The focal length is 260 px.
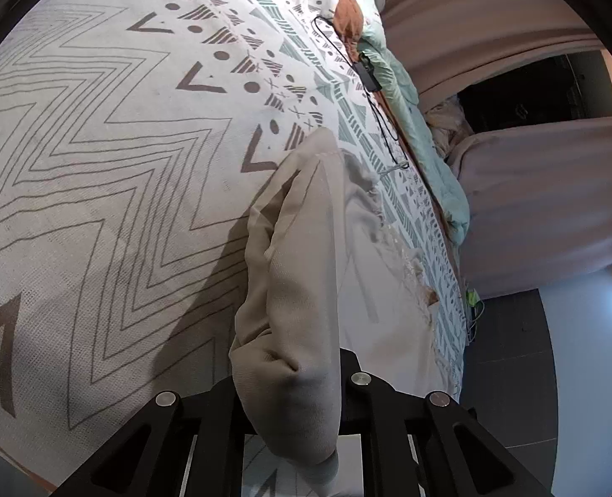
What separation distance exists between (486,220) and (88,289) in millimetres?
1916

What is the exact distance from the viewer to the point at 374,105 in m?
0.59

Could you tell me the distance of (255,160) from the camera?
170 mm

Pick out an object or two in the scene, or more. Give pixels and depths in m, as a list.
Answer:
- bed (89, 159): 0.081 m

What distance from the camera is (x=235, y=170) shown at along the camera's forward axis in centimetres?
15.3

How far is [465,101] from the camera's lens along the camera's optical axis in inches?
54.03

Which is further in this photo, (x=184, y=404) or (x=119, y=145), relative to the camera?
(x=119, y=145)

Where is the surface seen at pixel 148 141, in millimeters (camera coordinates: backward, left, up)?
(-108, 81, 57)

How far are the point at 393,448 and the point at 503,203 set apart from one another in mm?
1843

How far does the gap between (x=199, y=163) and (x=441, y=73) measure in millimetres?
1558

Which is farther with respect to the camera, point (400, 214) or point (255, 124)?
point (400, 214)

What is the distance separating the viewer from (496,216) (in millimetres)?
1398

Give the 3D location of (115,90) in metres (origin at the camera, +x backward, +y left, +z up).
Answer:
(-0.094, 0.105, 0.091)

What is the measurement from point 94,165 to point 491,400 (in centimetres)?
212.1

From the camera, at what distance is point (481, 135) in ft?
3.71

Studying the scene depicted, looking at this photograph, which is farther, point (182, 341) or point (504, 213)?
point (504, 213)

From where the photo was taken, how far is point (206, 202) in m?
0.13

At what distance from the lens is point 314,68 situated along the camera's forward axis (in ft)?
1.11
